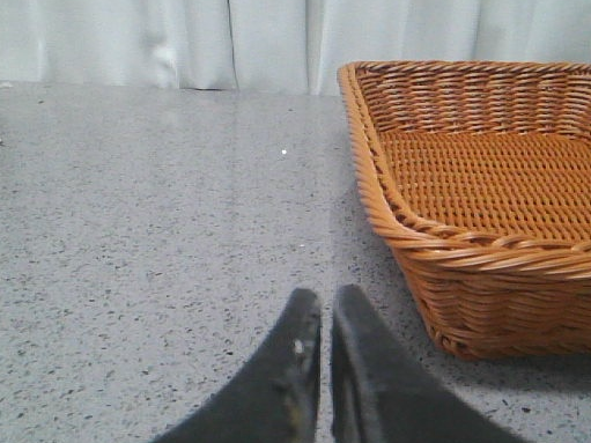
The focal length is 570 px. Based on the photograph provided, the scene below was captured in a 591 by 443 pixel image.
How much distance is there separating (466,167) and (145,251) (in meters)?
0.231

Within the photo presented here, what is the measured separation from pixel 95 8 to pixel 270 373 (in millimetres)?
623

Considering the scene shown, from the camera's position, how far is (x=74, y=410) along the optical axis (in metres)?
0.215

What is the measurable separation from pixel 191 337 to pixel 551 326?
14.8 centimetres

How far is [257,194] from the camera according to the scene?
1.275ft

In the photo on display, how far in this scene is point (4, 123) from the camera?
0.515m

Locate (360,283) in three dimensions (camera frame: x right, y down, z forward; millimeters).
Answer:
(33, 31, 288)

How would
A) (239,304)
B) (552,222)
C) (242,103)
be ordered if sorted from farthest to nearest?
(242,103) → (552,222) → (239,304)

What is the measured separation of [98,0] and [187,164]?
0.931 ft

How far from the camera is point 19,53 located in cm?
64.8

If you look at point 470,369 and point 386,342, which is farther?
point 470,369

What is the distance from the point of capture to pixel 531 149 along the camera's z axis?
1.440 feet

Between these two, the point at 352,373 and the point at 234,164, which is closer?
the point at 352,373

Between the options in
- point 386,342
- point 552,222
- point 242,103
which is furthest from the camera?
point 242,103

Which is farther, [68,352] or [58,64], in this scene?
[58,64]

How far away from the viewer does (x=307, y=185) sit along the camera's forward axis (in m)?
0.404

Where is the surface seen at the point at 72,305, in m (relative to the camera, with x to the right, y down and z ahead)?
(-0.102, 0.038, 0.272)

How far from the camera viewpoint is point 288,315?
9.9cm

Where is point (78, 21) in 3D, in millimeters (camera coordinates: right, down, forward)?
(-233, -215, 620)

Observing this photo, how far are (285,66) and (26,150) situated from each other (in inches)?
11.24

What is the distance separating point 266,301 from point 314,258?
46 millimetres

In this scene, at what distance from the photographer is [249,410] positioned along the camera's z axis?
0.227ft

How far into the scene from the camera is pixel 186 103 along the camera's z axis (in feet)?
1.939
